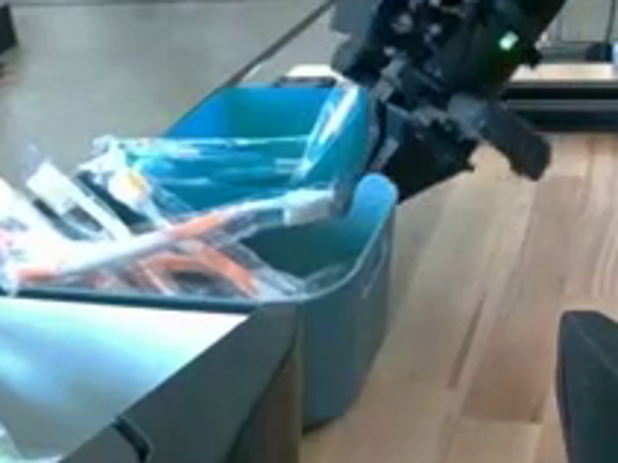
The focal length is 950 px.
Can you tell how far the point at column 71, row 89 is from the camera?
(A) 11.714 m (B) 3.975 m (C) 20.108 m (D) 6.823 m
(B) 3.975 m
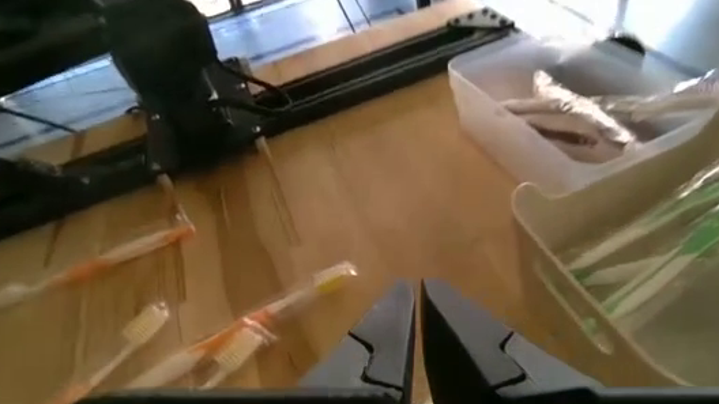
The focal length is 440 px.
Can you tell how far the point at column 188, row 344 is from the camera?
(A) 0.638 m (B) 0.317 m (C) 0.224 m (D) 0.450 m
(B) 0.317 m
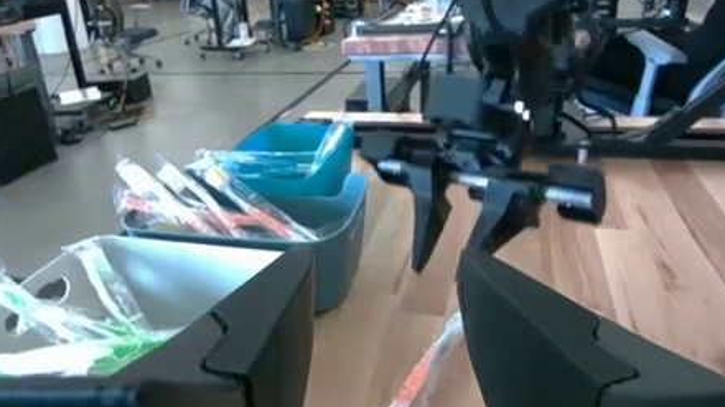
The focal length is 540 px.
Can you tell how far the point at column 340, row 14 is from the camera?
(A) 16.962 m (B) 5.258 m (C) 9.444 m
(B) 5.258 m
